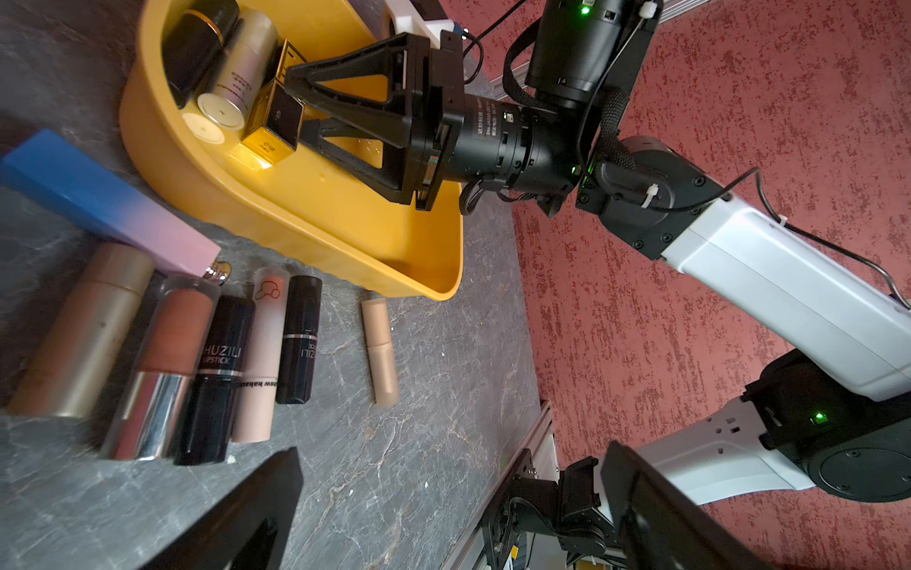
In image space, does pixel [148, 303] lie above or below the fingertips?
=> above
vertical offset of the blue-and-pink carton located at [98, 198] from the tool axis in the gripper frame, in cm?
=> 5.8 cm up
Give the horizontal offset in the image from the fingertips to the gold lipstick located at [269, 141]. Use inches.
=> 4.5 in to the left
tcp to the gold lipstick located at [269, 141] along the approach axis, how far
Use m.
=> 0.155 m
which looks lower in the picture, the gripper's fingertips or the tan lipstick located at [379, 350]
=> the gripper's fingertips
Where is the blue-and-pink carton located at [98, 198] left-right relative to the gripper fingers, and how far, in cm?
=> 14.4 cm to the left
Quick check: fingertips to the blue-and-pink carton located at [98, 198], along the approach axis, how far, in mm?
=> 68 mm
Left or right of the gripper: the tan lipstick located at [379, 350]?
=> left
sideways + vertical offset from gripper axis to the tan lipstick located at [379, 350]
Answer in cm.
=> 6.0 cm to the left; 7.9 cm down
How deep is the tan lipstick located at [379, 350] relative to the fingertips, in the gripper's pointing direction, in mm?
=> 151 mm
